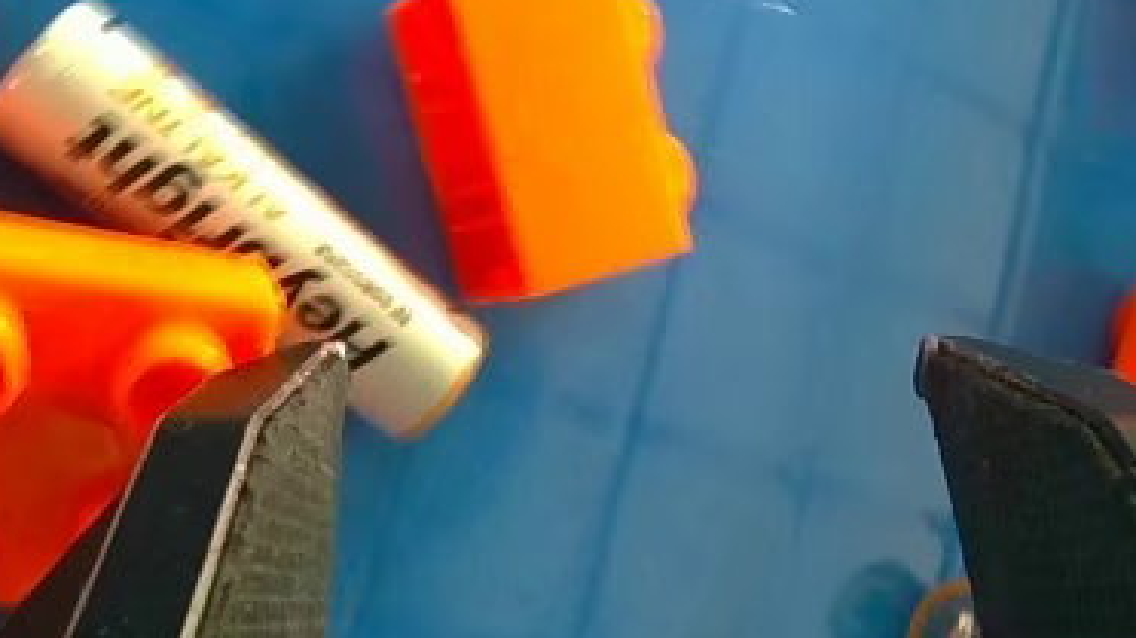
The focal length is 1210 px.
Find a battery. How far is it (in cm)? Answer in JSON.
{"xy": [93, 108], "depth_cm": 9.5}
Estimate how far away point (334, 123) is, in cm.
11.8
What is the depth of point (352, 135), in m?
0.119
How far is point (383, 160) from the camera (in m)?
0.120
